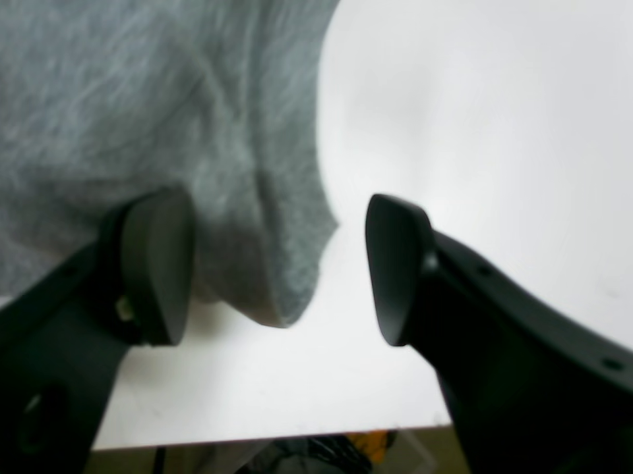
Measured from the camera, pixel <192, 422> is 17.7 centimeters away.
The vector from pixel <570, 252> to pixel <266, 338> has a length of 17.6 centimeters.
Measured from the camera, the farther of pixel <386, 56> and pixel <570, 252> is pixel <570, 252>.
